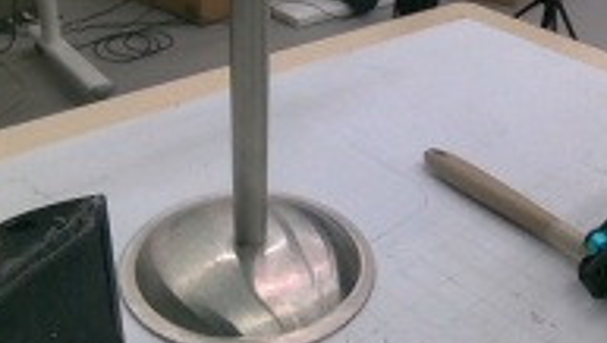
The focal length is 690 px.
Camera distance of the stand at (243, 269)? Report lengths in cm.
40.5 centimeters.
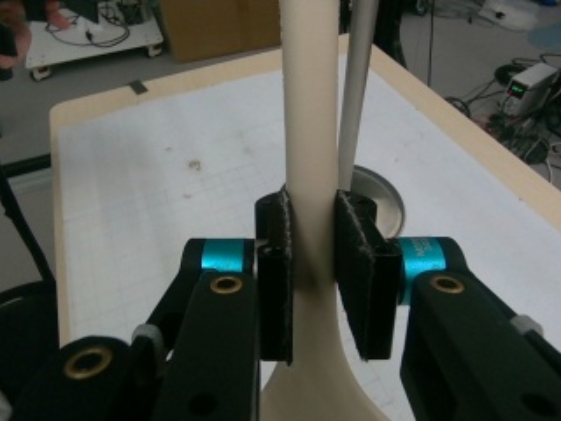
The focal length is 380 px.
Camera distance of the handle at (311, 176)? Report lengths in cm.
9.9 centimeters.
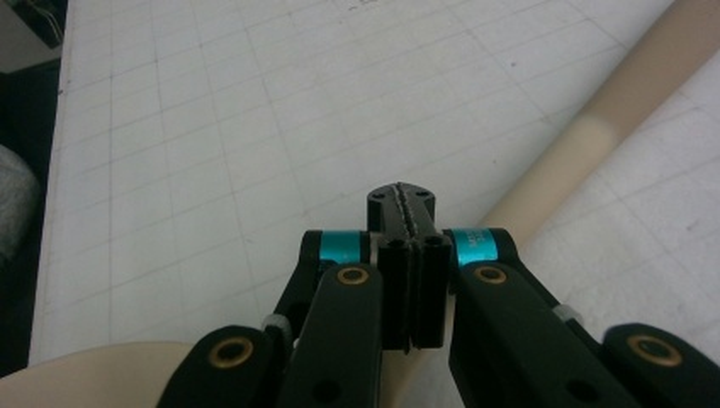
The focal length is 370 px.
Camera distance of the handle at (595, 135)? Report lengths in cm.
12.3 centimeters.
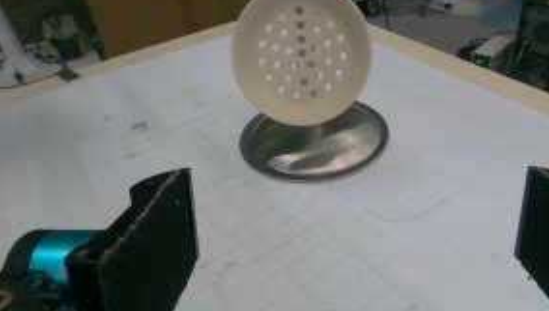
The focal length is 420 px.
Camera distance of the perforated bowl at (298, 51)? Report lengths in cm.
35.7 centimeters.
